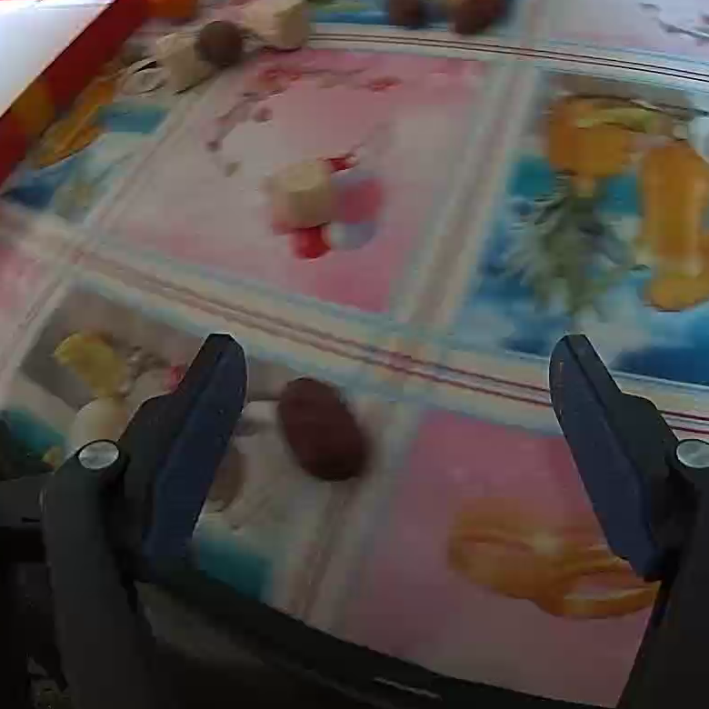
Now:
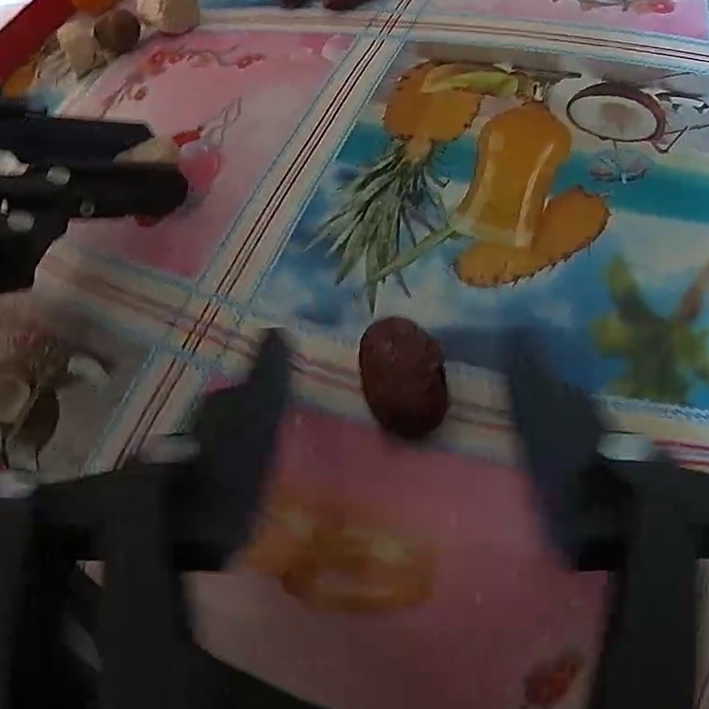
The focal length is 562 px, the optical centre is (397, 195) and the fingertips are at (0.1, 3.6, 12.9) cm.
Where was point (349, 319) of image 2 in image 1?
[557, 347]
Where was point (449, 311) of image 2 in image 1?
[645, 334]
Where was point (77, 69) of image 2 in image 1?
[178, 83]
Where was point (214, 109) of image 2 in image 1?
[358, 135]
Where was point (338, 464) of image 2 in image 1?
[578, 485]
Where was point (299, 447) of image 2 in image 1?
[538, 473]
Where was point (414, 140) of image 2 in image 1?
[579, 175]
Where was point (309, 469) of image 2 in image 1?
[552, 493]
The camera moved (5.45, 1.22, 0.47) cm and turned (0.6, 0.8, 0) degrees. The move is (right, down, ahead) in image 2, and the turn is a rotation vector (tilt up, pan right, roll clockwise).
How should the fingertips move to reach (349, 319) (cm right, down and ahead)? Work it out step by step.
Same point in image 1: (557, 347)
Lens distortion: small
Without the rotation = (557, 347) rotated by (-0.6, -0.8, 0) degrees = (549, 353)
Disparity in x = 549 − 349 = 200 px
Pixels from centre = 549 − 397 = 152 px
Depth = (focal length × move right − pixels from centre × move ahead) ÷ disparity = (562 × 5.45 − 152 × 0.47) ÷ 200 = (3062.9 − 71.44) ÷ 200 = 2991.46 ÷ 200 = 15.0 cm
Right of the camera = (x − centre x) × depth ÷ focal length = (349 − 397) × 15.0 ÷ 562 = -1.3 cm
Down from the camera = (y − centre y) × depth ÷ focal length = (319 − 195) × 15.0 ÷ 562 = 3.3 cm
From the fingertips = (right, down, depth) − fingertips = (-1.3, 3.3, 15.0) − (0.1, 3.6, 12.9) = (-1.4, -0.3, 2.1) cm
Would closing now pinch that exact spot? no
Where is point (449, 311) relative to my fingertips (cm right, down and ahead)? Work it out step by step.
Same point in image 1: (645, 334)
Lens distortion: too large to triangulate
Depth ≈ 13.8 cm
Right of the camera = (x − centre x) × depth ÷ focal length = (449 − 397) × 13.8 ÷ 562 = 1.3 cm
Down from the camera = (y − centre y) × depth ÷ focal length = (311 − 195) × 13.8 ÷ 562 = 2.8 cm
From the fingertips = (right, down, depth) − fingertips = (1.3, 2.8, 13.8) − (0.1, 3.6, 12.9) = (1.2, -0.8, 0.9) cm
Would closing now pinch that exact spot? maybe
